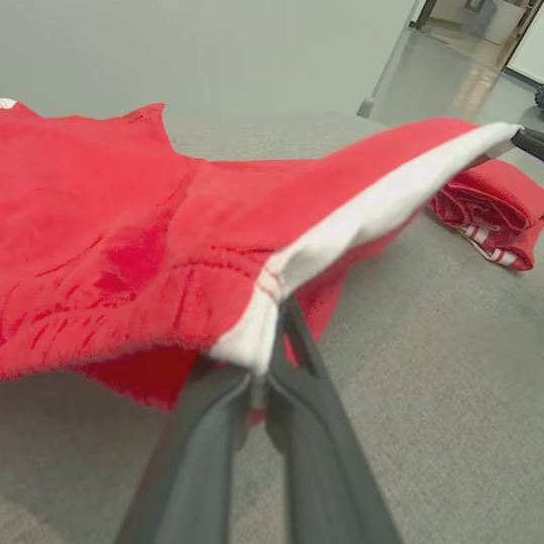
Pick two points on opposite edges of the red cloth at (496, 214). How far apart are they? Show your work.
True size ≈ 7.1 cm
Edge pixels: (472, 244), (527, 177)
Apparent size = √((527 − 472)² + (244 − 177)²) = 87 px
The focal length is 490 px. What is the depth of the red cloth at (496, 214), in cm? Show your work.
Distance = focal length × true size ÷ apparent size = 490 × 7.1 ÷ 87 = 40.0 cm
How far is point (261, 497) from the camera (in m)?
0.179
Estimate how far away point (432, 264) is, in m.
0.357
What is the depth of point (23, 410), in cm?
17.7
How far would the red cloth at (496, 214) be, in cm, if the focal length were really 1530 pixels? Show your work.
Distance = focal length × true size ÷ apparent size = 1530 × 7.1 ÷ 87 = 124.9 cm
